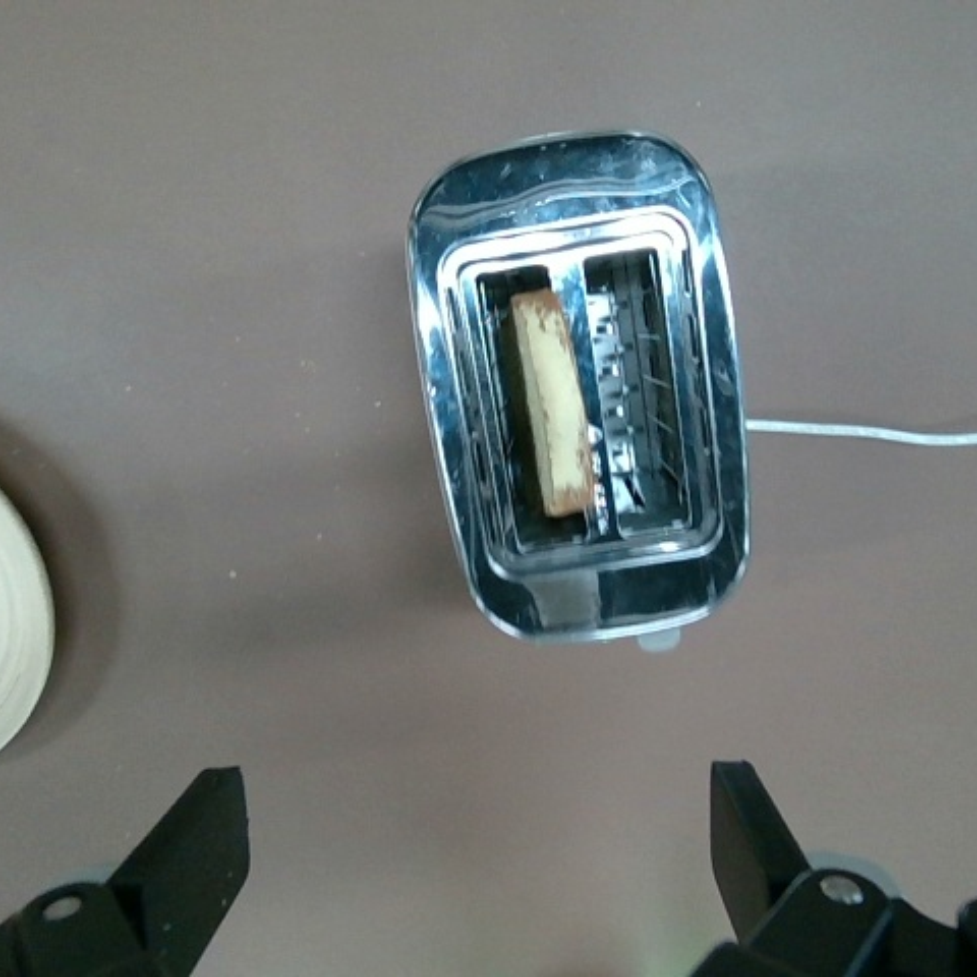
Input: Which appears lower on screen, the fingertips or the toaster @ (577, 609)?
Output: the fingertips
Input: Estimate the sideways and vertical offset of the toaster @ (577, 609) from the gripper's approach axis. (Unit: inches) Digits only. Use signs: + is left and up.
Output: (-1.4, -1.1)
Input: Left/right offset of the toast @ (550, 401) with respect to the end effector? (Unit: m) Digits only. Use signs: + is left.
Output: -0.021
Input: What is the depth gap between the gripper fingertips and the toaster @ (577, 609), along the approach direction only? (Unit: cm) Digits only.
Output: 23.8
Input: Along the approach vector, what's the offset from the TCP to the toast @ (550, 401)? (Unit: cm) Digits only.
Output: 21.5
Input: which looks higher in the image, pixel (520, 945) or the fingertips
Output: the fingertips
